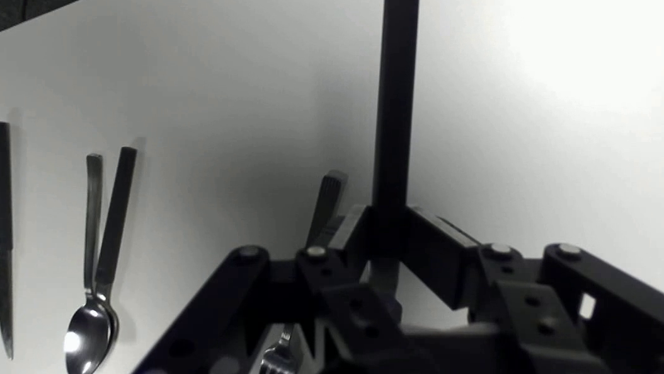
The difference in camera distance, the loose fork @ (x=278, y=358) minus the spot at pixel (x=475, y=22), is 2.3 inches.
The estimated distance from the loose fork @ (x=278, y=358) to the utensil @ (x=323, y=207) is 4.7 inches.
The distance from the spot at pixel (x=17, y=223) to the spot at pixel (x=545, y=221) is 16.2 inches.
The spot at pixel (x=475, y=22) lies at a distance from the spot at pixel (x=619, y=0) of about 2.8 inches.
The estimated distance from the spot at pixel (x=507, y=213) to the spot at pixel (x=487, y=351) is 7.7 inches.
